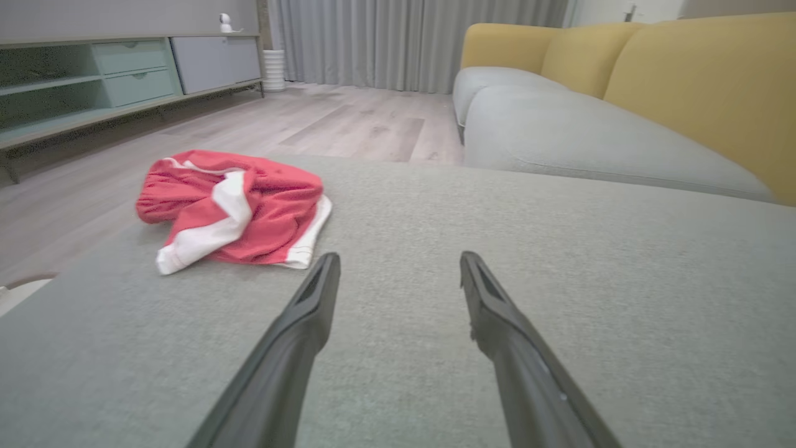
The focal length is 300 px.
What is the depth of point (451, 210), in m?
0.299
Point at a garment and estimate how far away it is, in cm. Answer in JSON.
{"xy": [247, 206], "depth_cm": 22.1}
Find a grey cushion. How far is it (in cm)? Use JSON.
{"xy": [556, 132], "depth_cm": 68.0}
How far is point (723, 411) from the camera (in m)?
0.145
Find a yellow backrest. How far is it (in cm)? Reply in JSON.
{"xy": [703, 78], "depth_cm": 82.6}
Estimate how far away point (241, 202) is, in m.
0.220
